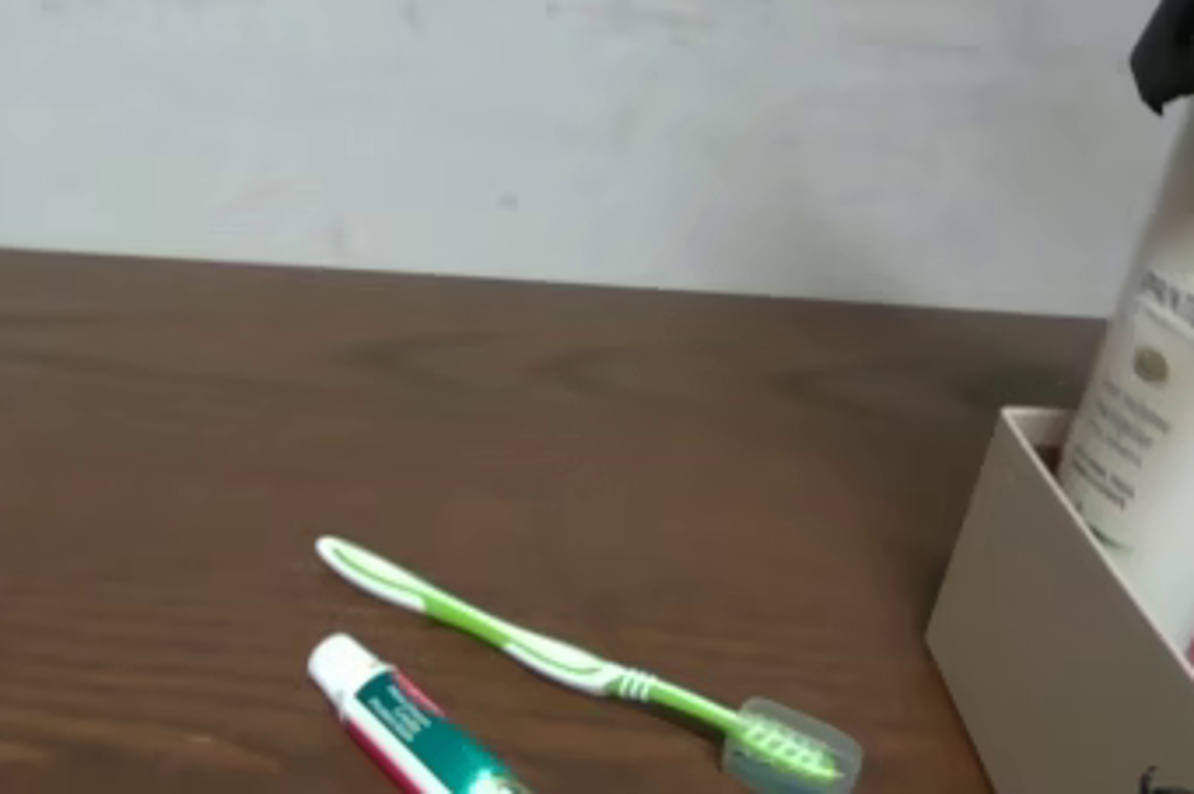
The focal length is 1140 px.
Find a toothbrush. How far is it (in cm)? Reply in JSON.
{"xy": [768, 743], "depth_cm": 32.0}
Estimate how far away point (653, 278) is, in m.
0.622
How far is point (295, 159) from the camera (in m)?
0.576
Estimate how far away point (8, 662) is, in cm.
34.2
